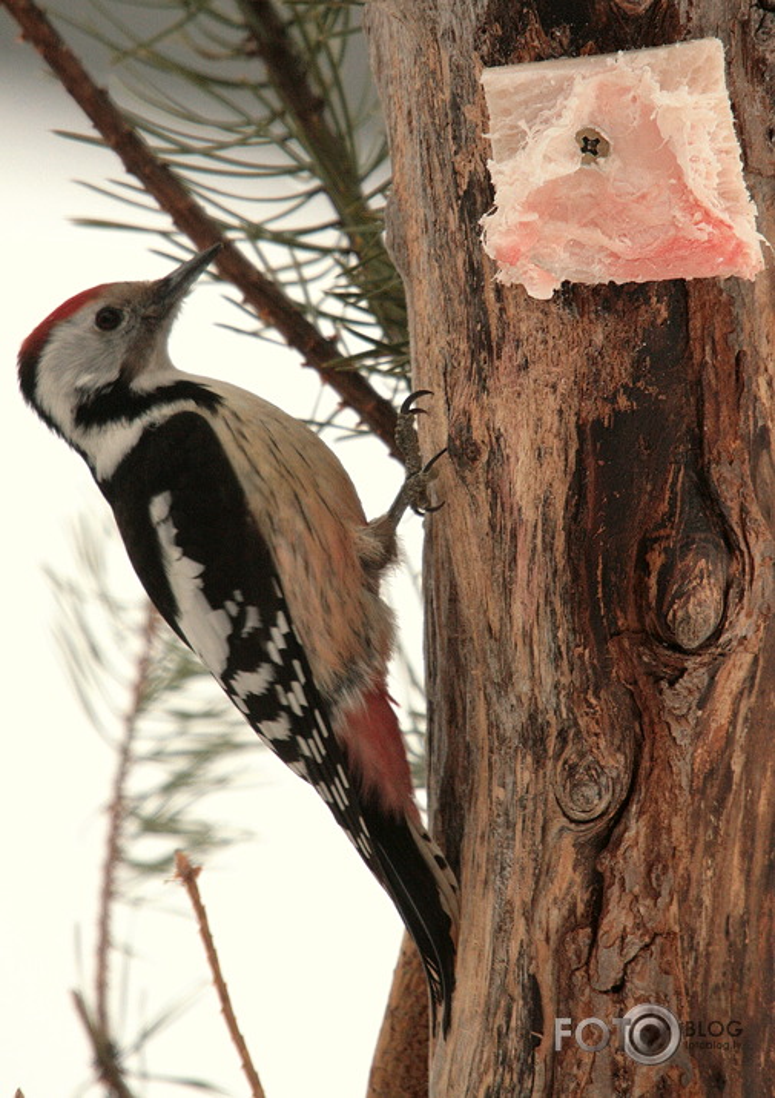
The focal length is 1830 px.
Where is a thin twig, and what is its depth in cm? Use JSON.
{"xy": [120, 820], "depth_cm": 48.7}
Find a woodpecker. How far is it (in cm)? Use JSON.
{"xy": [252, 565], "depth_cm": 45.2}
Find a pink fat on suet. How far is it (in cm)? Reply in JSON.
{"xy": [620, 174], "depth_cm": 35.7}
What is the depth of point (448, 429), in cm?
40.0
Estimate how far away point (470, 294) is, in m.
0.387
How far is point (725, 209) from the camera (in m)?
0.355
